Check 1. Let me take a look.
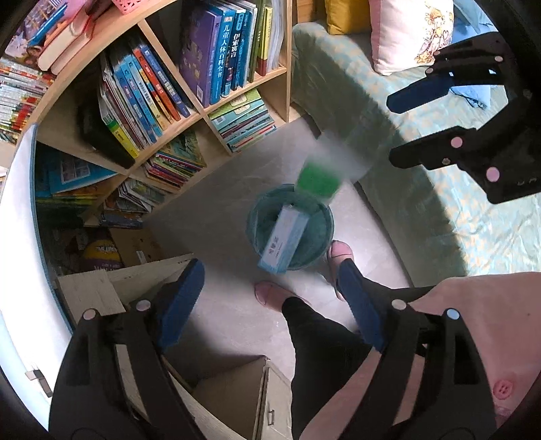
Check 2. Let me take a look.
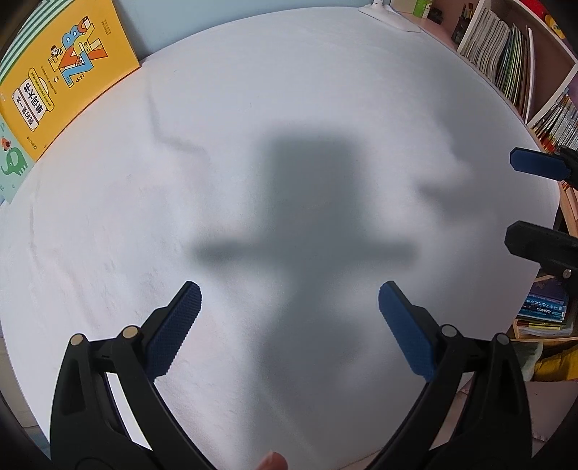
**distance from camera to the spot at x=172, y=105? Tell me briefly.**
Depth: 222 mm.

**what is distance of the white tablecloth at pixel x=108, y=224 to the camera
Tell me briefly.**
It's about 175 mm away.

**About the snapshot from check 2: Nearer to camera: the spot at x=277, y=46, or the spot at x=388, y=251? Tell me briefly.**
The spot at x=388, y=251 is nearer the lens.

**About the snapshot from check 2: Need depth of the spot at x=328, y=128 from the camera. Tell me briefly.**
It's roughly 206 mm from the lens.

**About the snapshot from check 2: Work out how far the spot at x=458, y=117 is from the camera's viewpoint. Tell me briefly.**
Roughly 224 mm.

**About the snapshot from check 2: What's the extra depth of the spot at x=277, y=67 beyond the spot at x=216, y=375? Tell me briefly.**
Close to 102 mm.

